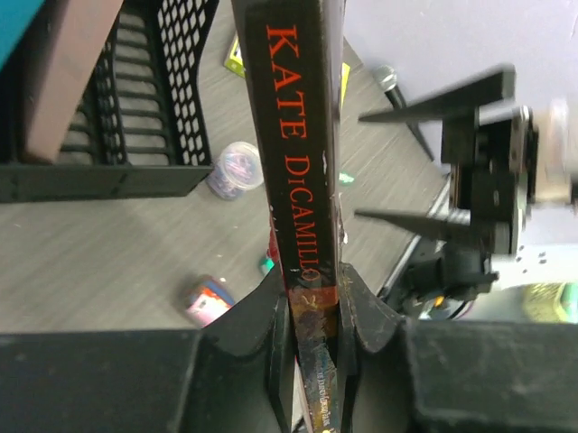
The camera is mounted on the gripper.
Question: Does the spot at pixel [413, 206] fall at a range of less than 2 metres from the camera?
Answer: Yes.

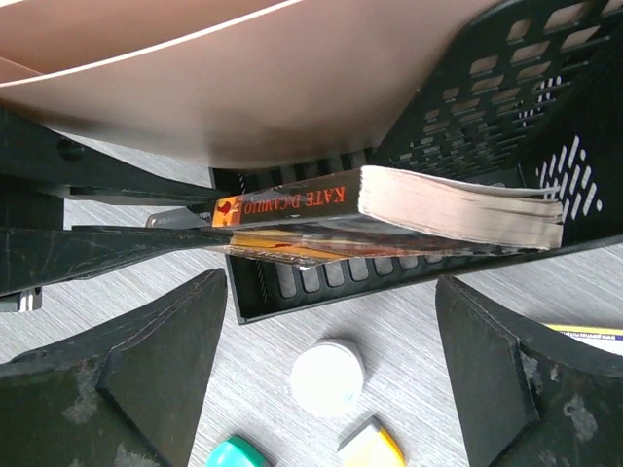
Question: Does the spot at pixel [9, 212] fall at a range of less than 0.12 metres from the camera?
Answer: No.

